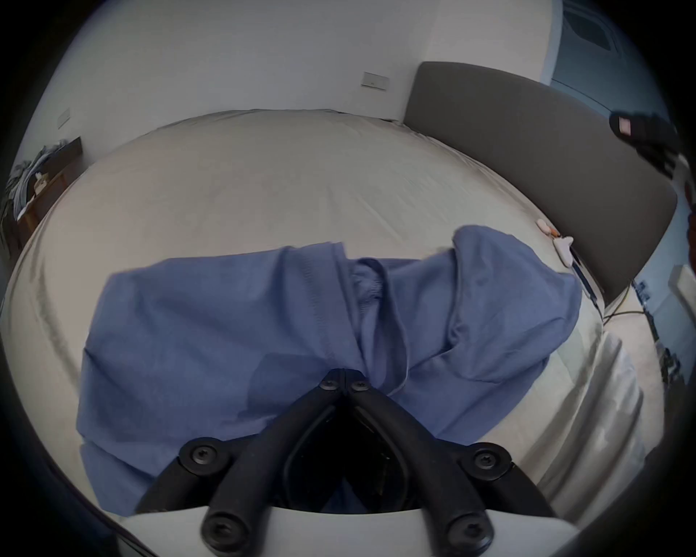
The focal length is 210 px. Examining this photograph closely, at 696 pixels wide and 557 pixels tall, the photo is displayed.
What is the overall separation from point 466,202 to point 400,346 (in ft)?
1.136

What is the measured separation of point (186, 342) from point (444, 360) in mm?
172

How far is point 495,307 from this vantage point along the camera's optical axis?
141 mm

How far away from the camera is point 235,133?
40.9 cm

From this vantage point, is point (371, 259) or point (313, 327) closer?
point (313, 327)

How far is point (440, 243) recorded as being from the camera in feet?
0.739

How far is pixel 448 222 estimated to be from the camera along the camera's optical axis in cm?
26.3

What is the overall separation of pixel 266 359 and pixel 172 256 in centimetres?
13.5

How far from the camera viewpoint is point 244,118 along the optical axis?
1.931 feet

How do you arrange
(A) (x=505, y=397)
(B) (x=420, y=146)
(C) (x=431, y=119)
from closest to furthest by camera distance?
(A) (x=505, y=397) < (B) (x=420, y=146) < (C) (x=431, y=119)

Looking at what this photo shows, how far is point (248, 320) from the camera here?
0.391ft

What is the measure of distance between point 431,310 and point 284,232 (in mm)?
145

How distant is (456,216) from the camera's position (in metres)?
0.285

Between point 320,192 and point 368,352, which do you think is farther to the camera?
point 320,192

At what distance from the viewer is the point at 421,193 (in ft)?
1.014

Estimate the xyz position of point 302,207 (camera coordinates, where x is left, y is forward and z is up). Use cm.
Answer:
(5.0, 21.7, 8.0)

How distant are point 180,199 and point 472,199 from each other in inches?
20.09

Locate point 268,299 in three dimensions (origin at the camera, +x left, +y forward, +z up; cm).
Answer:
(5.2, 12.6, -1.3)

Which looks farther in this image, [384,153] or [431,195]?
[384,153]

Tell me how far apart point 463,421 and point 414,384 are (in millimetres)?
47

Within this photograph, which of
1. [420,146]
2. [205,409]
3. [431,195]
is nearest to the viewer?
[205,409]

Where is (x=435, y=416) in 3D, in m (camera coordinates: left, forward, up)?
(-0.056, 0.105, -0.088)

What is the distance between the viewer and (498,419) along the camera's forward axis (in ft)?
0.334
